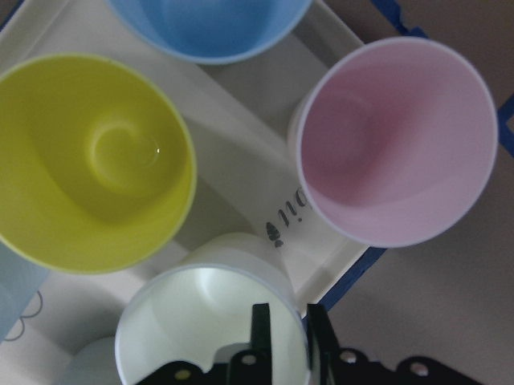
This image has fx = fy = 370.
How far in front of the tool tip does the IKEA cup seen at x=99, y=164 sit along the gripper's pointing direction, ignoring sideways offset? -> 51 mm.
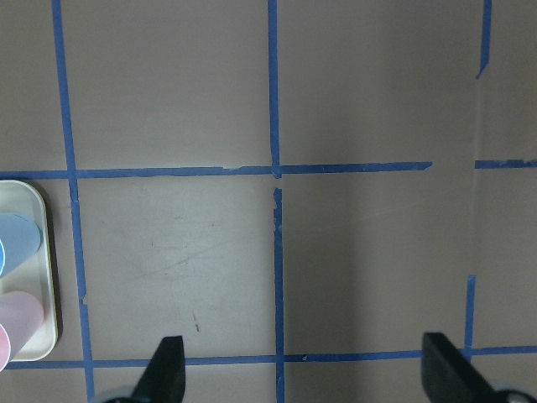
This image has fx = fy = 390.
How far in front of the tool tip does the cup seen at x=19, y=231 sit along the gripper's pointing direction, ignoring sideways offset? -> 271 mm.
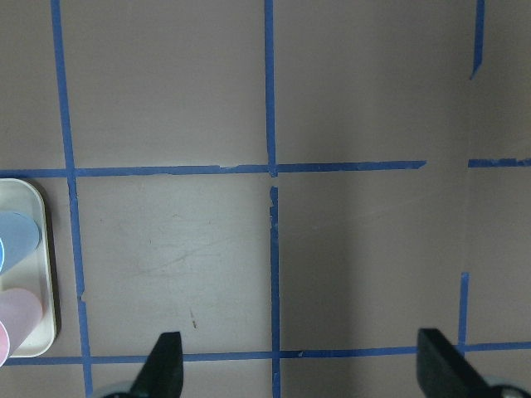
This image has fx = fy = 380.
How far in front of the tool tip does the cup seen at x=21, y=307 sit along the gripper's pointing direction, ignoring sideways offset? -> 270 mm.
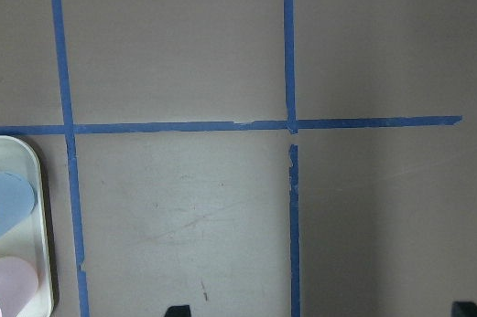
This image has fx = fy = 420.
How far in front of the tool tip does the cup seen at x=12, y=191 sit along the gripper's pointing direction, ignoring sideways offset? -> 271 mm.
